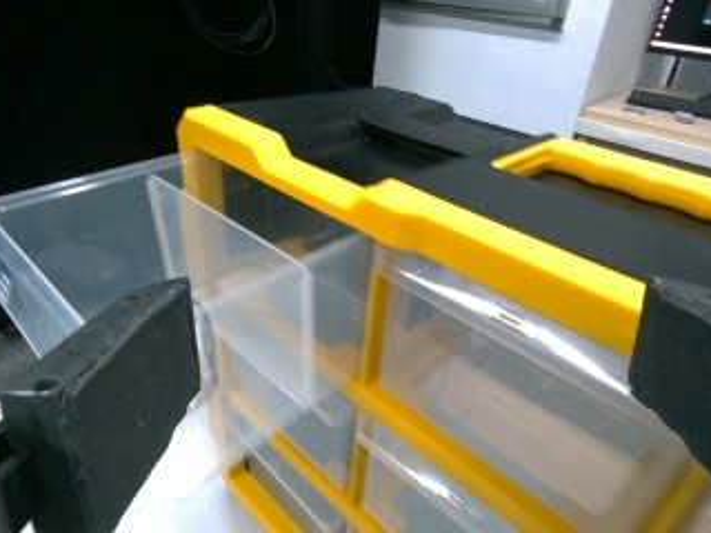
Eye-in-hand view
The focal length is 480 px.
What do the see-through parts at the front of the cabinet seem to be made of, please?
Clear plastic

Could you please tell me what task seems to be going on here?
The gripper seems to be opening or closing a drawer of a storage cabinet.

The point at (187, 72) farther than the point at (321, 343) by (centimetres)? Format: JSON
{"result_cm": 109.0}

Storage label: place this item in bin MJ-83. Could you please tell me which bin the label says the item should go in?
The label says the item should go in bin MJ-83.

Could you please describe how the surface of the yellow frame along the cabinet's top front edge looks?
It is a plain, solid yellow with no visible printed pattern.

